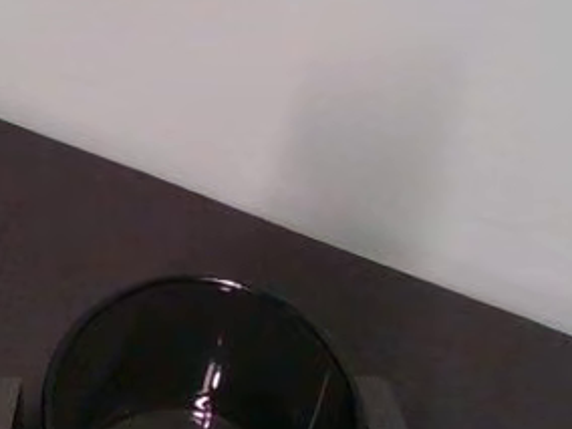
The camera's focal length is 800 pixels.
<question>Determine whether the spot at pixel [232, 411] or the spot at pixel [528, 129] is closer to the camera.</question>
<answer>The spot at pixel [232, 411].</answer>
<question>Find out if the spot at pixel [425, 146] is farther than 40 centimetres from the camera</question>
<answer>Nope.</answer>
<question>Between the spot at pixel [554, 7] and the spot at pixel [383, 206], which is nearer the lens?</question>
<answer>The spot at pixel [554, 7].</answer>
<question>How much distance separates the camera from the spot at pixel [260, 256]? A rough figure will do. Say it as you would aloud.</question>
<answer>Twenty-nine centimetres.</answer>
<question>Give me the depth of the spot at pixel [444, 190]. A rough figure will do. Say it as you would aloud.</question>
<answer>Twenty-eight centimetres.</answer>
